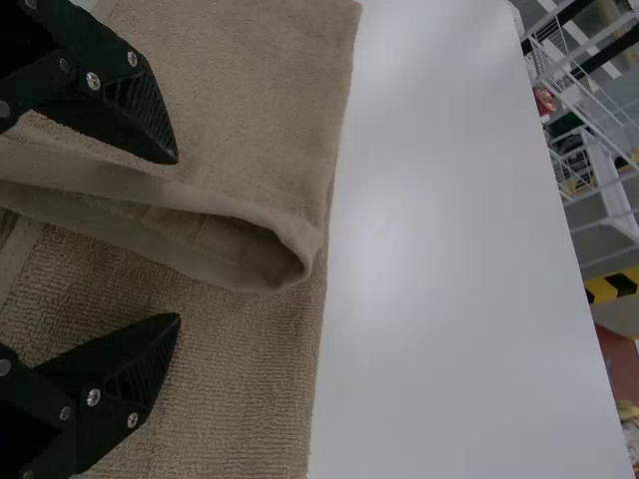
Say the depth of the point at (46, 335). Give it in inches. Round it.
6 in.
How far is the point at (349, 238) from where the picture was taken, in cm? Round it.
30 cm.
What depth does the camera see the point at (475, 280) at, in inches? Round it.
14 in.
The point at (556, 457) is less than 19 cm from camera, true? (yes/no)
No.
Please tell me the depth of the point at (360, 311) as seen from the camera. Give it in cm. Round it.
27 cm.
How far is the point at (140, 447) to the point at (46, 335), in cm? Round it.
6 cm.
